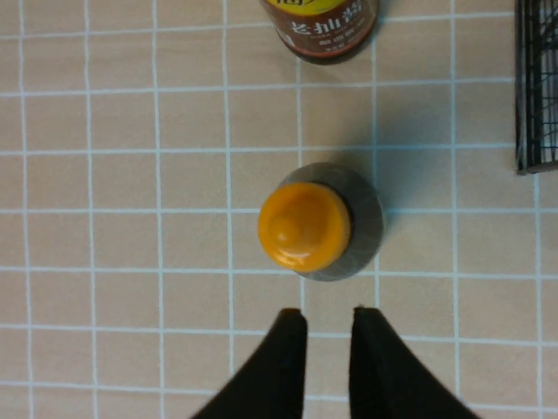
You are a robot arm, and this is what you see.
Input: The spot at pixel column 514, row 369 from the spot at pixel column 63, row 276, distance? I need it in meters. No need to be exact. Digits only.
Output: 0.30
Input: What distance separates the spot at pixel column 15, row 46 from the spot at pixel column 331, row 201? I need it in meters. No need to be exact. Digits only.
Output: 0.30
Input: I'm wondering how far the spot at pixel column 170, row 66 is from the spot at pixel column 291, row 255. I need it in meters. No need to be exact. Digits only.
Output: 0.22
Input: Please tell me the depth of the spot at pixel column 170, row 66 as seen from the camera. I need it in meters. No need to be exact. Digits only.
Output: 0.36
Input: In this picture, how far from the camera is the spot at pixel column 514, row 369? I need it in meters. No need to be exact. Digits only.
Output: 0.31
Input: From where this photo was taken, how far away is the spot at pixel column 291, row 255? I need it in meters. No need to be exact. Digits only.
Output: 0.18
